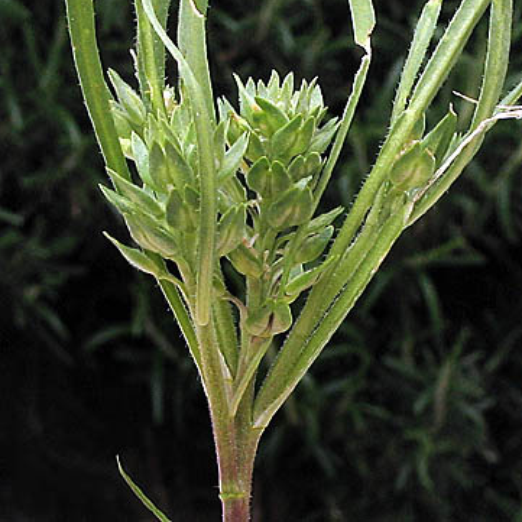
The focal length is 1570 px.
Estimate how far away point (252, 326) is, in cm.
15.8
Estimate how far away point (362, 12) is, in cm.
16.3
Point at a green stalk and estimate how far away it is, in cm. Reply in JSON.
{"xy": [422, 100], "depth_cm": 15.6}
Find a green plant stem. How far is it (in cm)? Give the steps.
Pixel: (229, 431)
Edge pixels: (208, 324), (245, 521)
Apparent span = √((245 - 208)² + (521 - 324)²) = 200 px
Actual span ≈ 2.0 cm
Distance = focal length · actual span / apparent span = 1570 · 2.0 / 200 = 15.7 cm
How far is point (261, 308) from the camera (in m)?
0.157
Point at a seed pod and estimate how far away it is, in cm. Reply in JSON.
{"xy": [412, 167], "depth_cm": 15.5}
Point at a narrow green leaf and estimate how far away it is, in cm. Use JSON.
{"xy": [499, 0], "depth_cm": 16.0}
